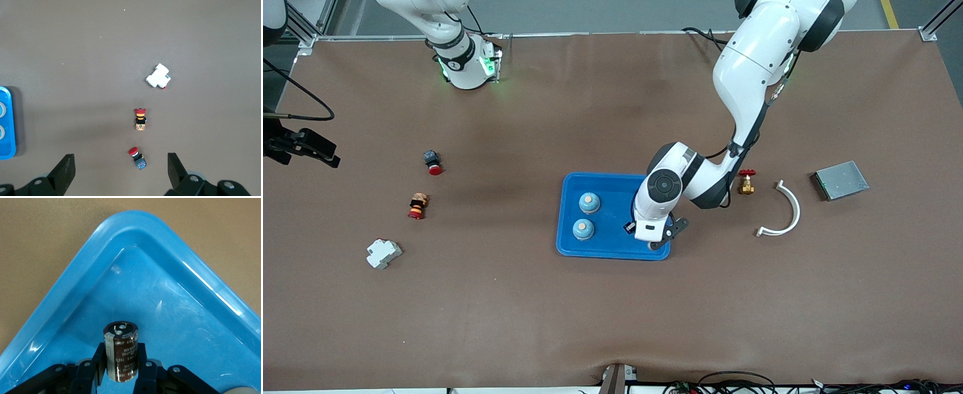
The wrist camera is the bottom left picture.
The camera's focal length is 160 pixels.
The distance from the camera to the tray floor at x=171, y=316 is 16.6 centimetres.
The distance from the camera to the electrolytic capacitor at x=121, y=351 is 12.9 centimetres.
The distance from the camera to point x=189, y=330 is 17.0 centimetres.
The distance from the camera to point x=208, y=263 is 15.5 centimetres.
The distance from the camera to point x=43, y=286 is 15.8 centimetres.
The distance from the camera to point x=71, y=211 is 14.2 centimetres.
